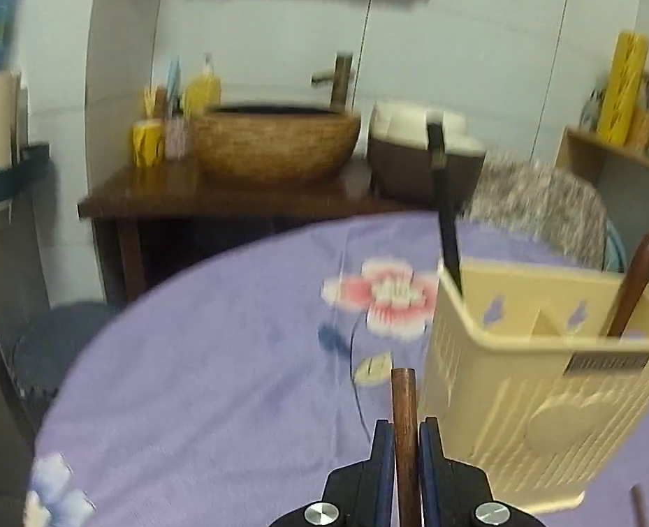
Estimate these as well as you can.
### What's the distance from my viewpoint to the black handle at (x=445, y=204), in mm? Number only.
202

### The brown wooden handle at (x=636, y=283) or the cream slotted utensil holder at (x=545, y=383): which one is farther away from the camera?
brown wooden handle

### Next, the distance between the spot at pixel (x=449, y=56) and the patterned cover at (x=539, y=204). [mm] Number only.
578

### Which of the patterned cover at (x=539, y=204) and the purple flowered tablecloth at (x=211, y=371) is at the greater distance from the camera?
patterned cover

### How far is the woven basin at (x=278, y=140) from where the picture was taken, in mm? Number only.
783

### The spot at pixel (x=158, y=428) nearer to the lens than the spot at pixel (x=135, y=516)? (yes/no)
No.

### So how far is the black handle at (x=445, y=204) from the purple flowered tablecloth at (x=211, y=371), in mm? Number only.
245

